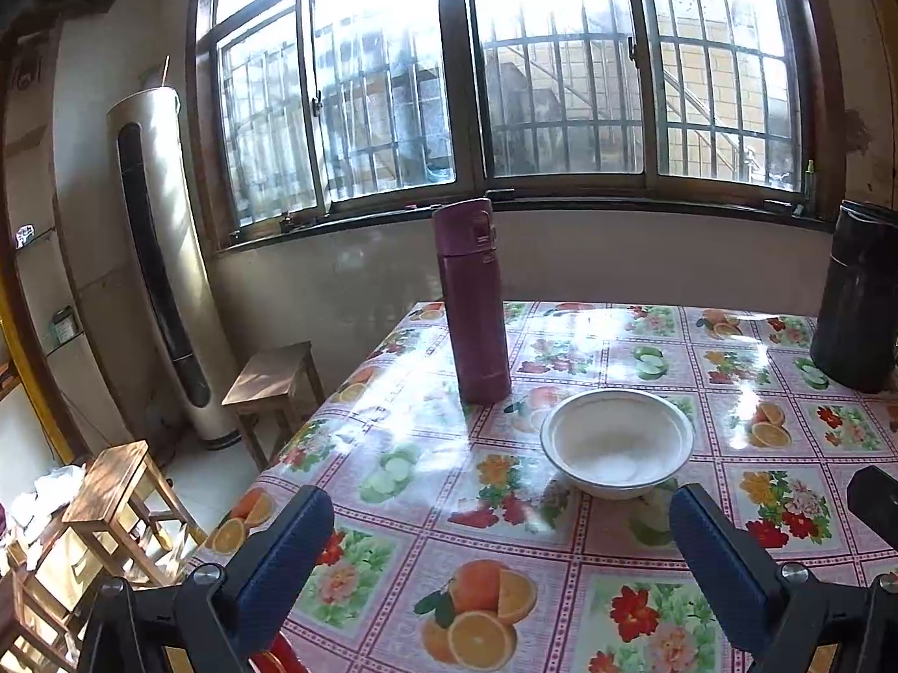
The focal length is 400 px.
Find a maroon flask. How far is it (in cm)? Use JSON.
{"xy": [463, 230], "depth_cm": 35.9}
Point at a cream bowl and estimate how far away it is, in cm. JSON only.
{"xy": [618, 442], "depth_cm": 36.5}
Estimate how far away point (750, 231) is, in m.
1.035
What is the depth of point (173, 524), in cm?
109.1
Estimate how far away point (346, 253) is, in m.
1.420
